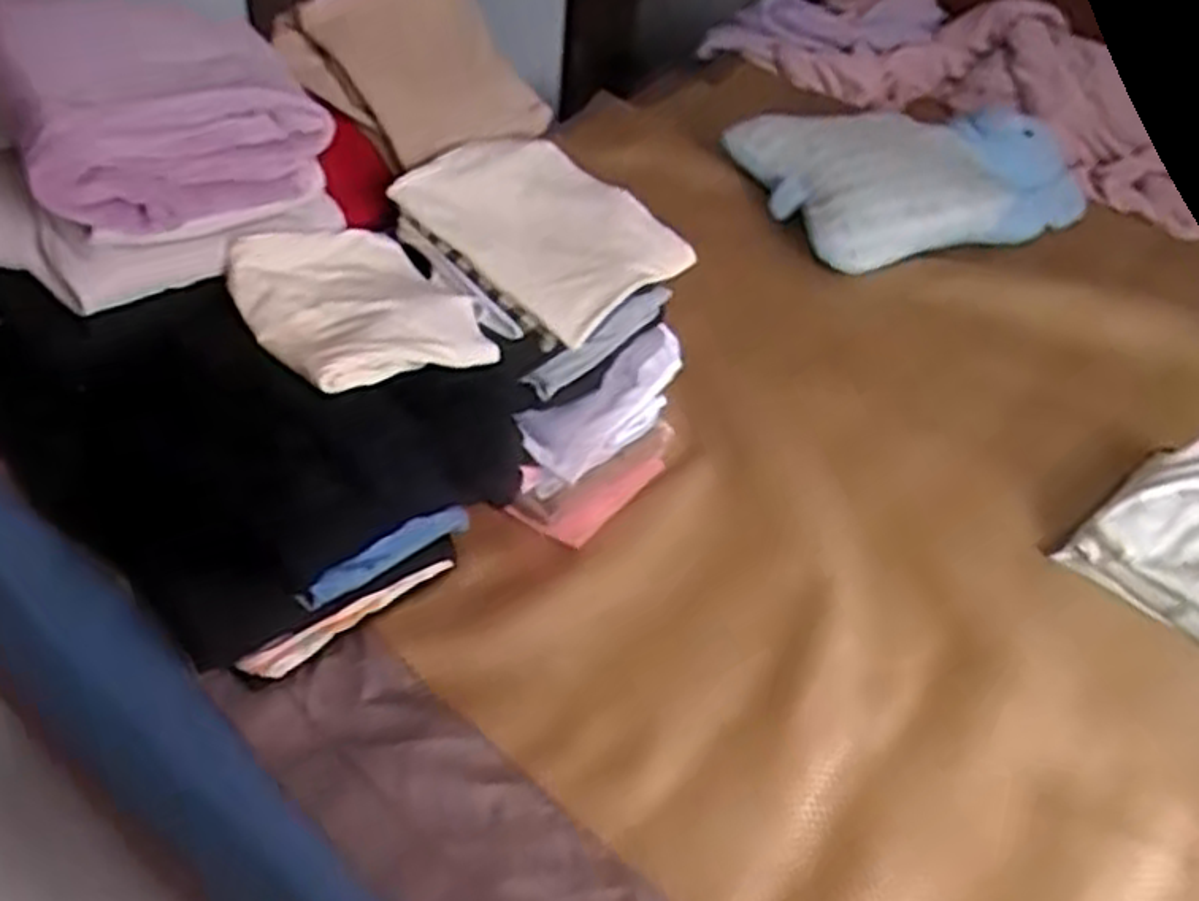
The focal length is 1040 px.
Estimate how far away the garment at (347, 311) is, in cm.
92.5
